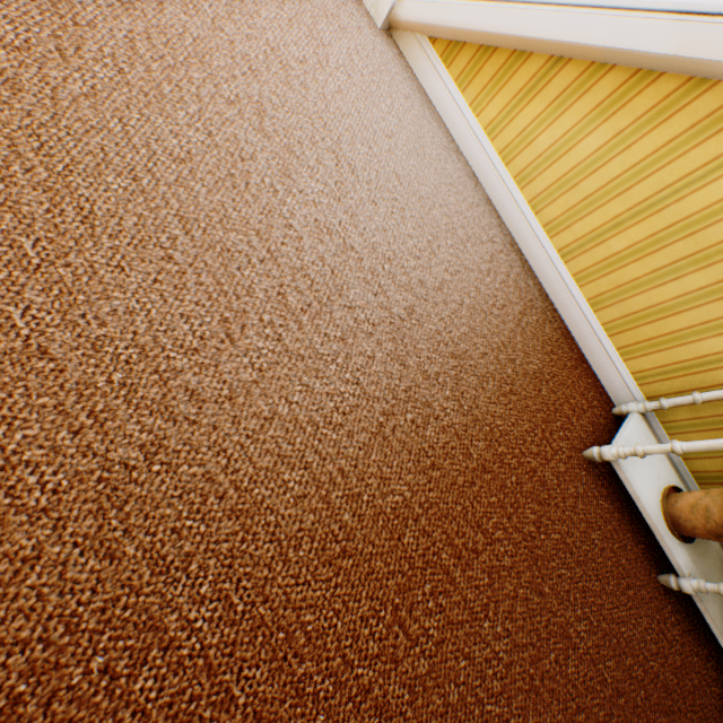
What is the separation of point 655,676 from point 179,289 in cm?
261

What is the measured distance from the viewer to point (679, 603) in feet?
6.25

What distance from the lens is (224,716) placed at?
35.2 inches

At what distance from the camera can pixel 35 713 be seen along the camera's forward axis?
75 centimetres

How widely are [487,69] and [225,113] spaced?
1417 millimetres

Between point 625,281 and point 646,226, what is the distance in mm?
277

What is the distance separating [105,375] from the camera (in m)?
0.99

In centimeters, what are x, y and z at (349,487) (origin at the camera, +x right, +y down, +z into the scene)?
(-4, 43, 122)

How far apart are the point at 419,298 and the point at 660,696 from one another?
6.91ft

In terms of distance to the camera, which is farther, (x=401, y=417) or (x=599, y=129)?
(x=599, y=129)

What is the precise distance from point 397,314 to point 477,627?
3.99 feet

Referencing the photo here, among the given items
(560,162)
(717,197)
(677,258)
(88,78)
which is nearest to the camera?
(88,78)

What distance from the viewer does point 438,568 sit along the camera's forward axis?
1.29 m

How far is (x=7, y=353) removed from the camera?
2.96 feet

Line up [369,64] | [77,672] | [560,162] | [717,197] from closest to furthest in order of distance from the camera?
[77,672]
[717,197]
[560,162]
[369,64]

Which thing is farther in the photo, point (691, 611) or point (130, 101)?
point (691, 611)

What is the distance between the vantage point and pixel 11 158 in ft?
3.38

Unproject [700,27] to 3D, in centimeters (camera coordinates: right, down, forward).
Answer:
(124, -122, 132)

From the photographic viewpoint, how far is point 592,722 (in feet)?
4.65

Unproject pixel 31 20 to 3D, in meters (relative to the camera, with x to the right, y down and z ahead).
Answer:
(-1.07, -1.11, 1.17)

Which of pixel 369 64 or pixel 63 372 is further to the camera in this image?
pixel 369 64

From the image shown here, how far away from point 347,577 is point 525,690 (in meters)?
0.85

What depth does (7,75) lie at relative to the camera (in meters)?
1.09
